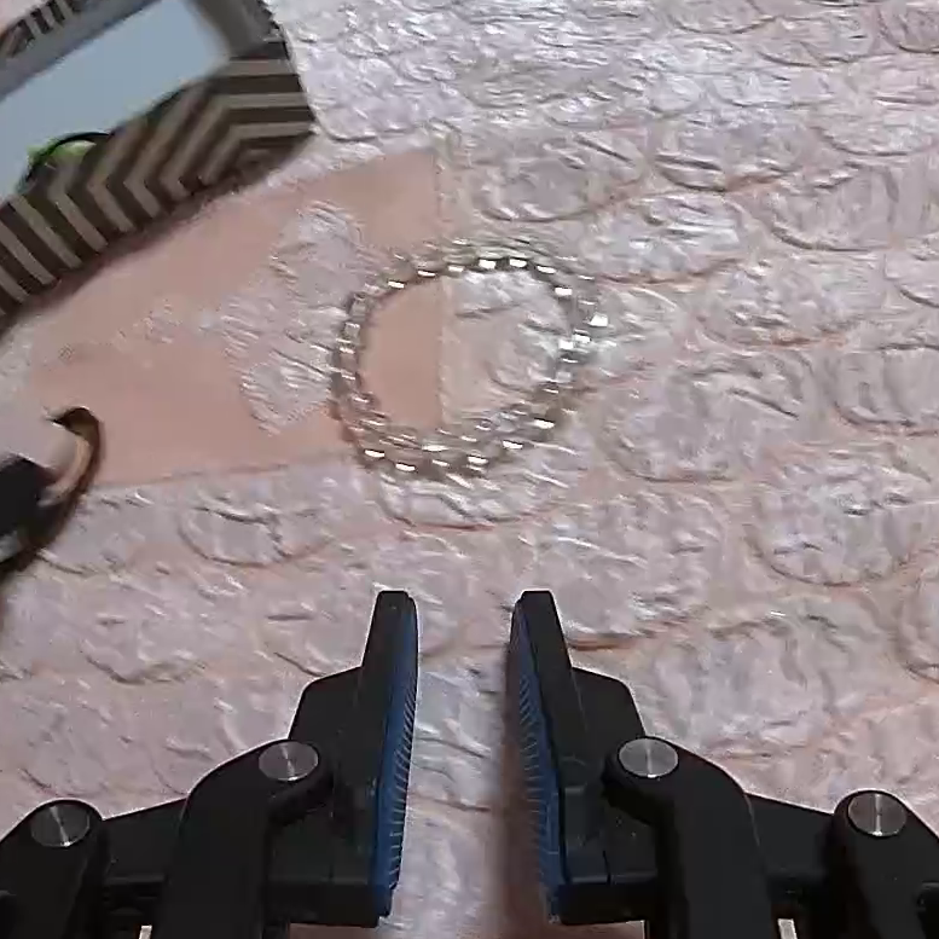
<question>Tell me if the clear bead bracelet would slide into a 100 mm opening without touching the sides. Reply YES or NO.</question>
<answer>YES</answer>
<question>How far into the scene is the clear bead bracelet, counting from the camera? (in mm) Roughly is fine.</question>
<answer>152</answer>
